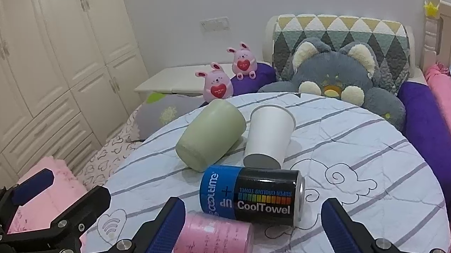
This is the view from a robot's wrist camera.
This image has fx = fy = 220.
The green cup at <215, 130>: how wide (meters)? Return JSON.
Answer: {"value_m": 0.070}
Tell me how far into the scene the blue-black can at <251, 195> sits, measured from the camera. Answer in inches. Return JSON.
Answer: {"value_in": 8.6}
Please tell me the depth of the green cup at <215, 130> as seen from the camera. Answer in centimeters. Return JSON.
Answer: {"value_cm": 31.9}
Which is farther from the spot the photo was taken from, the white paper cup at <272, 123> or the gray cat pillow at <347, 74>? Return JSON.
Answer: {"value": "gray cat pillow"}
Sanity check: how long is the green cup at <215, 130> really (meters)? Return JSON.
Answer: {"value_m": 0.117}
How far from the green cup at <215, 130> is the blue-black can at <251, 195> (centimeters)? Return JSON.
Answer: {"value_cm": 13.6}
